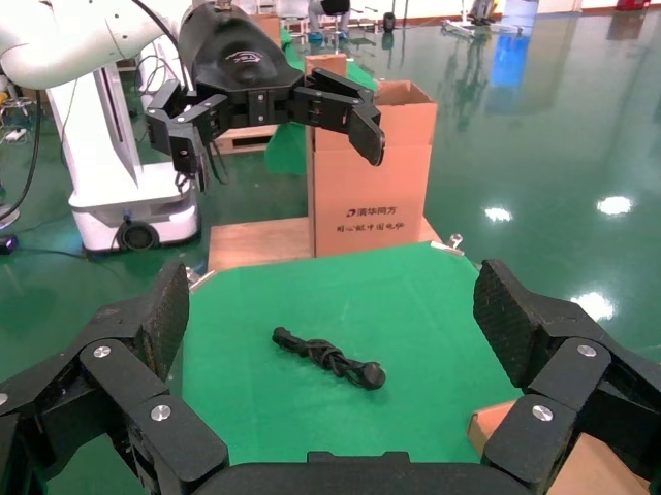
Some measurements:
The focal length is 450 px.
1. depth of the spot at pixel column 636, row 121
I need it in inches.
62.5 in or so.
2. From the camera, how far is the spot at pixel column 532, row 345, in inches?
Somewhere near 4.5 in.
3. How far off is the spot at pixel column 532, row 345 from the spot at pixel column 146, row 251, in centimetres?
It's about 101.4 cm.
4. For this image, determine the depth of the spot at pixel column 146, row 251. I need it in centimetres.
101.1 cm.
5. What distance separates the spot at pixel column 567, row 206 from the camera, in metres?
That's 1.099 m.
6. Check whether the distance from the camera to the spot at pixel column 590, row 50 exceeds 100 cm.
Yes.
